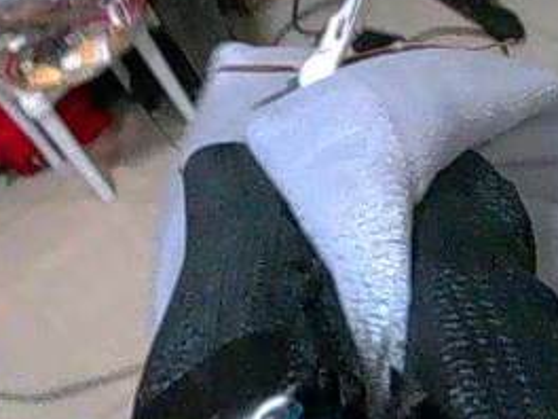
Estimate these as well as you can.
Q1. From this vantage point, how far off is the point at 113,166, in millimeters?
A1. 1549 mm

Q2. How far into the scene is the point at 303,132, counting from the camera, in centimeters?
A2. 8.0 cm

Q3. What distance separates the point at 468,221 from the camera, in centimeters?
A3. 7.1 cm

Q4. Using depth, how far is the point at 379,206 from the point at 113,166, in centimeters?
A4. 151.3 cm

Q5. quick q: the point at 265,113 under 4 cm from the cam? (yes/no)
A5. no

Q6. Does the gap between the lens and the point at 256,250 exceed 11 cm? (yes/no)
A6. no

